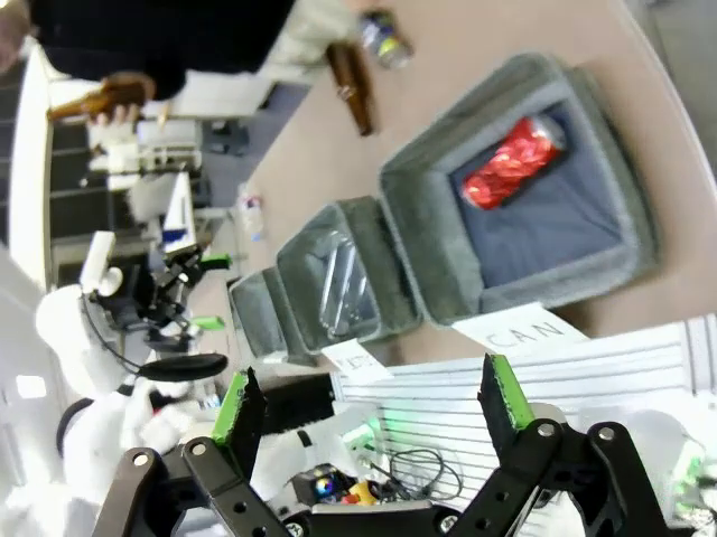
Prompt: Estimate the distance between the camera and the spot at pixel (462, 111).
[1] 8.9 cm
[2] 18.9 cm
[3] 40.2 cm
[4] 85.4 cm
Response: 3

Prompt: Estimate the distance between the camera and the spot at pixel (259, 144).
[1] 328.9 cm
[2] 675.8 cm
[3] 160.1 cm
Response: 1

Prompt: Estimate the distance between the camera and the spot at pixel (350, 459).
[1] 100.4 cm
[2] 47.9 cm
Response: 1

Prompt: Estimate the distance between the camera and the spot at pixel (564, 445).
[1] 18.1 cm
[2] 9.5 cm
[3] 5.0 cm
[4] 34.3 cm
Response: 2

